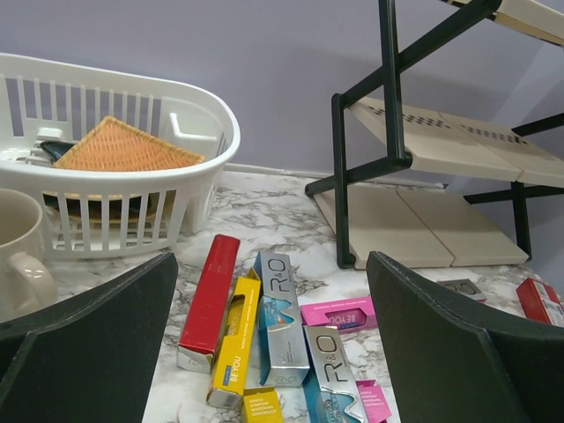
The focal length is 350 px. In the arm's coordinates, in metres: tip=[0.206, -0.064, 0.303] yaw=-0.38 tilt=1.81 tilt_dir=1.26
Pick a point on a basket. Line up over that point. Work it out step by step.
Basket: at (102, 215)
Spot straight below the gripper: below the image
Offset right in the image ≈ -0.166 m
Offset up in the image ≈ 0.223 m
Image right, in the arm's axes = (cos(yaw), sin(yaw)) = (cos(-0.38), sin(-0.38)) = (0.929, -0.371)
Image up, in the arm's axes = (-sin(yaw), cos(yaw)) = (0.371, 0.929)
Move = offset right × image right + offset up × image up = -0.166 × (0.929, -0.371) + 0.223 × (0.371, 0.929) = (-0.071, 0.269) m
Goal = tip + move = (0.206, -0.064) + (-0.071, 0.269) = (0.135, 0.205) m
Distance to move = √((-0.071)² + 0.269²) = 0.278 m
Lined up before the move (within 0.02 m)? 0.278 ≥ 0.02, so no
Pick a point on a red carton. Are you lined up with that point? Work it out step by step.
Red carton: at (198, 344)
Spot straight below the gripper: below the image
Offset right in the image ≈ -0.021 m
Offset up in the image ≈ 0.113 m
Image right, in the arm's axes = (cos(yaw), sin(yaw)) = (cos(-0.38), sin(-0.38)) = (0.929, -0.371)
Image up, in the arm's axes = (-sin(yaw), cos(yaw)) = (0.371, 0.929)
Move = offset right × image right + offset up × image up = -0.021 × (0.929, -0.371) + 0.113 × (0.371, 0.929) = (0.022, 0.113) m
Goal = tip + move = (0.206, -0.064) + (0.022, 0.113) = (0.228, 0.049) m
Distance to move = √(0.022² + 0.113²) = 0.115 m
Lined up (within 0.02 m)? 0.115 ≥ 0.02, so no
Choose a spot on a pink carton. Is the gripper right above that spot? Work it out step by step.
Pink carton: at (353, 315)
Spot straight below the gripper: below the image
Offset right in the image ≈ 0.183 m
Offset up in the image ≈ 0.208 m
Image right, in the arm's axes = (cos(yaw), sin(yaw)) = (cos(-0.38), sin(-0.38)) = (0.929, -0.371)
Image up, in the arm's axes = (-sin(yaw), cos(yaw)) = (0.371, 0.929)
Move = offset right × image right + offset up × image up = 0.183 × (0.929, -0.371) + 0.208 × (0.371, 0.929) = (0.247, 0.125) m
Goal = tip + move = (0.206, -0.064) + (0.247, 0.125) = (0.453, 0.061) m
Distance to move = √(0.247² + 0.125²) = 0.277 m
Lined up (within 0.02 m)? 0.277 ≥ 0.02, so no
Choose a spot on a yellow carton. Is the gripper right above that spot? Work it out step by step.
Yellow carton: at (230, 370)
Spot straight below the gripper: below the image
Offset right in the image ≈ 0.017 m
Offset up in the image ≈ 0.094 m
Image right, in the arm's axes = (cos(yaw), sin(yaw)) = (cos(-0.38), sin(-0.38)) = (0.929, -0.371)
Image up, in the arm's axes = (-sin(yaw), cos(yaw)) = (0.371, 0.929)
Move = offset right × image right + offset up × image up = 0.017 × (0.929, -0.371) + 0.094 × (0.371, 0.929) = (0.051, 0.081) m
Goal = tip + move = (0.206, -0.064) + (0.051, 0.081) = (0.257, 0.017) m
Distance to move = √(0.051² + 0.081²) = 0.096 m
Lined up (within 0.02 m)? 0.096 ≥ 0.02, so no
